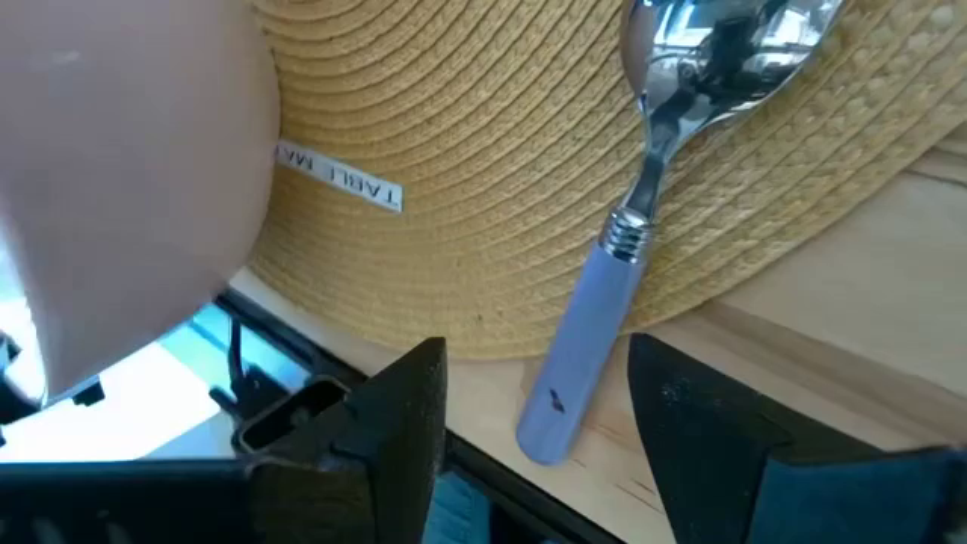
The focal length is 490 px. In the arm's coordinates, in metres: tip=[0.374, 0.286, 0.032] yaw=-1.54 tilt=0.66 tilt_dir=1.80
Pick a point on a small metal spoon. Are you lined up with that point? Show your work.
Small metal spoon: at (713, 52)
Spot straight below the gripper: (586, 316)
Gap right in the image ≈ 0.019 m
Gap up in the image ≈ 0.062 m
Image right, in the arm's axes = (cos(yaw), sin(yaw)) = (cos(-1.54), sin(-1.54)) = (0.031, -1.000)
Image up, in the arm's axes = (-sin(yaw), cos(yaw)) = (1.000, 0.031)
Move = gap right × image right + gap up × image up = 0.019 × (0.031, -1.000) + 0.062 × (1.000, 0.031) = (0.063, -0.017) m
Target = tip + move = (0.374, 0.286) + (0.063, -0.017) = (0.437, 0.269) m
Distance to move = √(0.063² + (-0.017)²) = 0.065 m
Lined up (within 0.02 m)? 0.065 ≥ 0.02, so no
